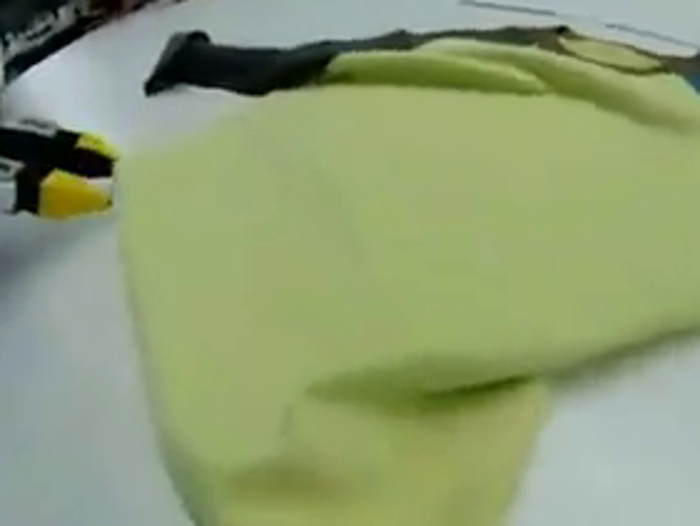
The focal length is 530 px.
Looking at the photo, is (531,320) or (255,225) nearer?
(531,320)

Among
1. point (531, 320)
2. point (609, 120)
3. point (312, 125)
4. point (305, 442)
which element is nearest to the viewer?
point (305, 442)

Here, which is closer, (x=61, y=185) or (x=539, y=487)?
(x=539, y=487)

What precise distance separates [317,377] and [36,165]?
26.9 cm

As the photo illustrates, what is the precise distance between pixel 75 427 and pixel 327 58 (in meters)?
0.31

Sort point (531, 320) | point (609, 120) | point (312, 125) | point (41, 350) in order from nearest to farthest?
1. point (531, 320)
2. point (41, 350)
3. point (609, 120)
4. point (312, 125)

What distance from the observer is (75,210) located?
1.035ft

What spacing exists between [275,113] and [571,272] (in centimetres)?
25.4

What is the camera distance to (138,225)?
29.5 cm

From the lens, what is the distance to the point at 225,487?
0.490 ft

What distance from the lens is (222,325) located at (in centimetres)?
20.8

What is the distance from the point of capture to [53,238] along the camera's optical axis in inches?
12.89

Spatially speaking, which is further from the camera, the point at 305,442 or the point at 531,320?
the point at 531,320

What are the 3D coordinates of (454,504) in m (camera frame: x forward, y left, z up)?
(0.130, -0.027, -0.065)

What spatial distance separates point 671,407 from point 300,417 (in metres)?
0.12

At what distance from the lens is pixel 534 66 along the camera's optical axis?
30.7 centimetres

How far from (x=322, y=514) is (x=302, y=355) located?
61 mm

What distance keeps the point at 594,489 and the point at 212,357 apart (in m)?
0.14

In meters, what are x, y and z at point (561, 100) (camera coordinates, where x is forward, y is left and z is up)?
(0.288, -0.122, 0.100)

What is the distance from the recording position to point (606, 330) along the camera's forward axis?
0.523 feet

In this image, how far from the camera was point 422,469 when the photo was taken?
0.460 feet

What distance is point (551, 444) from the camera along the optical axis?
0.14 m

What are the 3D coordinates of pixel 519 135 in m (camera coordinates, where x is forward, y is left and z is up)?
(0.265, -0.087, 0.069)
